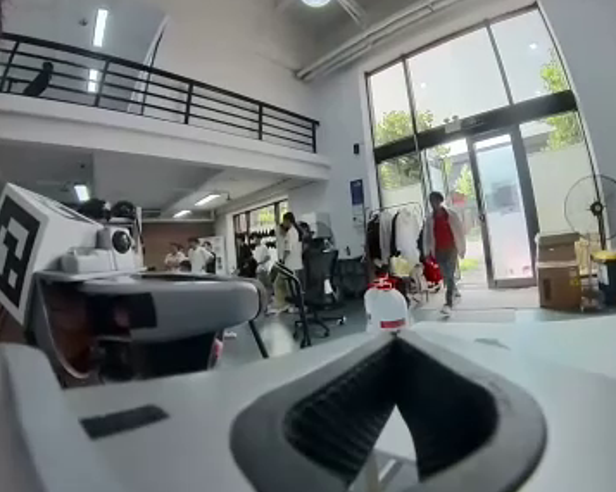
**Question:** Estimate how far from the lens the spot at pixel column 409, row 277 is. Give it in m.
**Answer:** The depth is 3.671 m.

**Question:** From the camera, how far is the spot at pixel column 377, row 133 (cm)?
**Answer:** Looks like 432.1 cm.

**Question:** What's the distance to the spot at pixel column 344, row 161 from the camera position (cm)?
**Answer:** The depth is 459.1 cm.

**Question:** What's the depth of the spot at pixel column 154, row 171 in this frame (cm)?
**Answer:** Close to 394.7 cm.

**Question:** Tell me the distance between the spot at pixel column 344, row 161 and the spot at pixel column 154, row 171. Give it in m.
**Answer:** 3.160 m

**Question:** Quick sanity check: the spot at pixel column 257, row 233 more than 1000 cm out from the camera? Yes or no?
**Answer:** no

